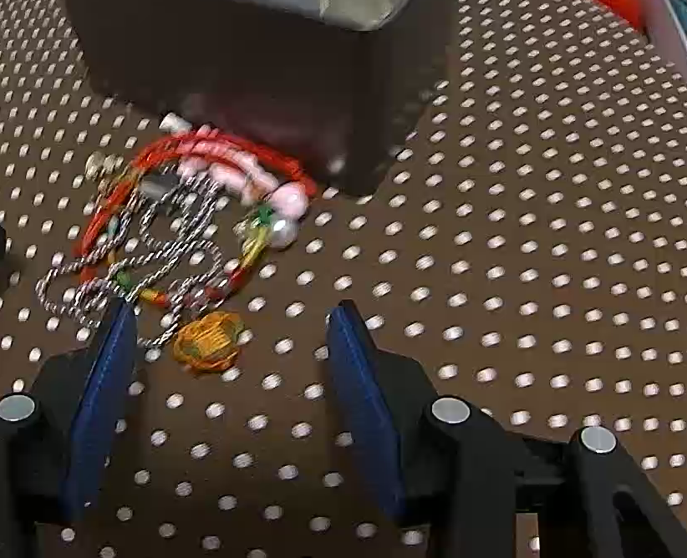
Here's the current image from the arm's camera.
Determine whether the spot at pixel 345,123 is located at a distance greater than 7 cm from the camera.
yes
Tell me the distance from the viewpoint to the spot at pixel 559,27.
24.2 cm
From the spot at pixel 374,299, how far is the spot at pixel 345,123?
5.3 cm
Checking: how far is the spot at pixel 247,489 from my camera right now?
12.3 cm
